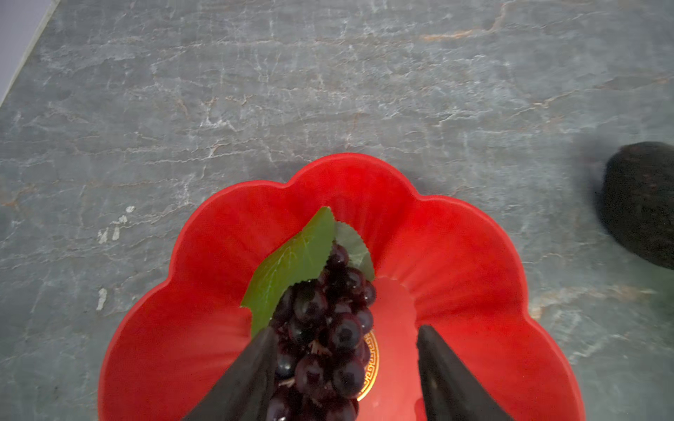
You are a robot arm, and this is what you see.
Input: Check the distance from my fingertips to the red fruit bowl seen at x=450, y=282. Reply in plain English.
Output: Around 0.106 m to the red fruit bowl.
